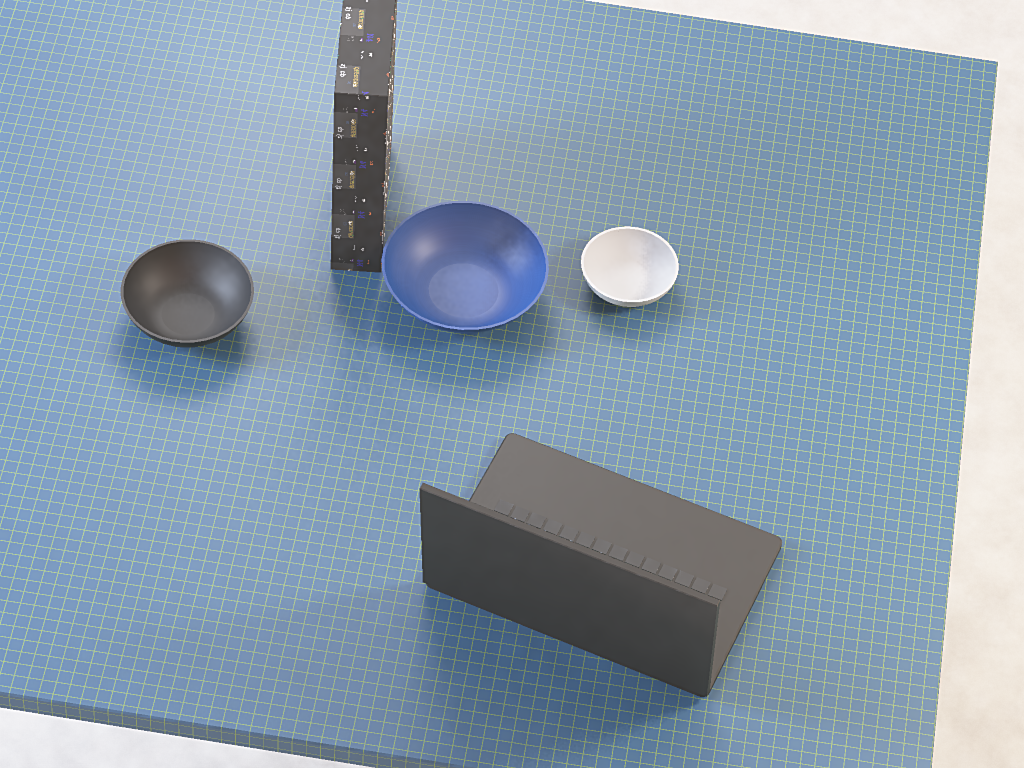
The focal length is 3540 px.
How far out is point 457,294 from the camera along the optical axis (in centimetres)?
396.7

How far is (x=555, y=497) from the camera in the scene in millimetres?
3793

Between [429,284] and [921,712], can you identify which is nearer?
[921,712]

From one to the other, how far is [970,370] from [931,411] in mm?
858

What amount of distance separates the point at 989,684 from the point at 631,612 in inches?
39.61

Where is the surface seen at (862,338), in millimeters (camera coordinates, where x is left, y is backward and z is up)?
(-393, -3964, 51)

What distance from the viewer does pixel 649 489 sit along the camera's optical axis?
3806mm

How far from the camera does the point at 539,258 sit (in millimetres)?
3958

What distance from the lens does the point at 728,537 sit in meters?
3.77

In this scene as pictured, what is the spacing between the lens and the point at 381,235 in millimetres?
3933

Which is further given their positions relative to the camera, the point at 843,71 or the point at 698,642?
the point at 843,71

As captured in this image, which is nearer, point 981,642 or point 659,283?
point 659,283

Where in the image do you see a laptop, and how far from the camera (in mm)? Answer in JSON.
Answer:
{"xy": [588, 580], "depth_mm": 3555}

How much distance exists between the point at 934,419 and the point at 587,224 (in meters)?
0.46

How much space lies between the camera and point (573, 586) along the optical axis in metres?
3.58

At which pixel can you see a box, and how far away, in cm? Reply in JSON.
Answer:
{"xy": [362, 133], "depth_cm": 379.9}

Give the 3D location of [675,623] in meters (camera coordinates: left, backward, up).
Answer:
(-0.164, -3.550, -0.240)

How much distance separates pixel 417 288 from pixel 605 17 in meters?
0.49

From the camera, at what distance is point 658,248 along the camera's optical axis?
4.00 metres
